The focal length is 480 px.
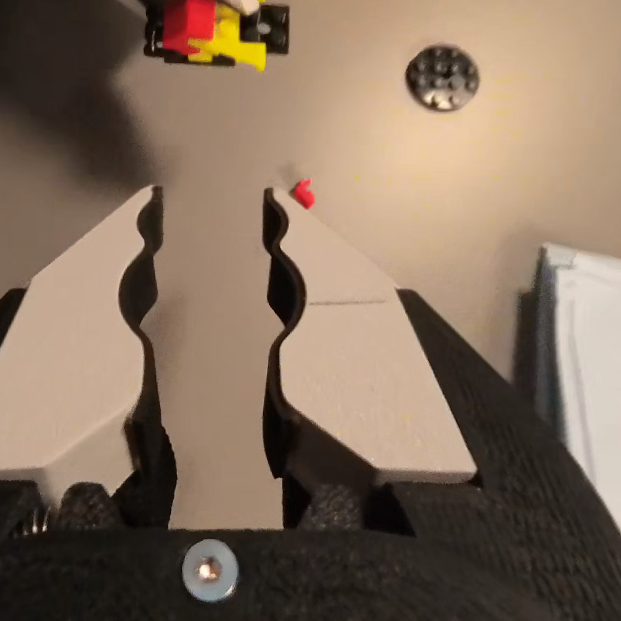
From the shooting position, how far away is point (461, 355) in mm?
89

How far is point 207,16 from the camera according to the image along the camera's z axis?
131mm

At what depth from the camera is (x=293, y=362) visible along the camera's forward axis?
3.24 inches

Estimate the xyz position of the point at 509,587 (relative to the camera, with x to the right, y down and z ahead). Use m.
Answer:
(0.020, 0.029, 0.063)

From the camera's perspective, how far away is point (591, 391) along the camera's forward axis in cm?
21.0

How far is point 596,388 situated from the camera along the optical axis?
211 mm

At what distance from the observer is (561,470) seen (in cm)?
7.5

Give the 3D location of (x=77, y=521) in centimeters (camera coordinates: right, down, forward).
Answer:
(-2.8, 2.5, 5.7)

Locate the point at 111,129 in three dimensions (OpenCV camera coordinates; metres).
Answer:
(-0.088, -0.080, 0.190)

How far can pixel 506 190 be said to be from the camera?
0.23 meters

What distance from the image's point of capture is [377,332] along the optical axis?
9.0 centimetres

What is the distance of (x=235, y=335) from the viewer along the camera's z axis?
0.651 feet
